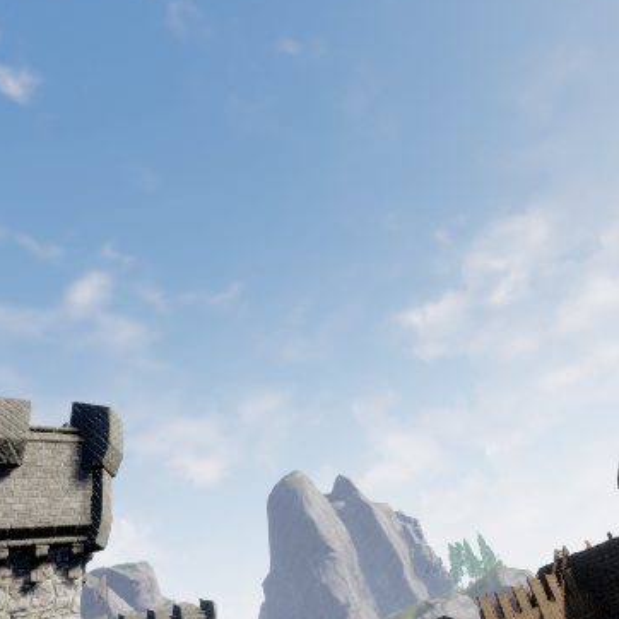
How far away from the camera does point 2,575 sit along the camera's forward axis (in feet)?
52.3

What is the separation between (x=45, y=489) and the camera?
56.3ft

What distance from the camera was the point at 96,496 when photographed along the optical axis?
17936 millimetres

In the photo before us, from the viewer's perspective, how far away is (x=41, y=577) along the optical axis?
645 inches

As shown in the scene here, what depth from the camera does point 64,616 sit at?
53.9 feet

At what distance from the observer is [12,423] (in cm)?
1688

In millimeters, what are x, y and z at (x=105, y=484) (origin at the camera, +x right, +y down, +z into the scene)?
(-6092, 5004, 18319)

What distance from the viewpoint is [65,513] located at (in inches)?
679

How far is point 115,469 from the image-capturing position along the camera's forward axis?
19170 millimetres

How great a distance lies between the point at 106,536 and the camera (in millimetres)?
18060
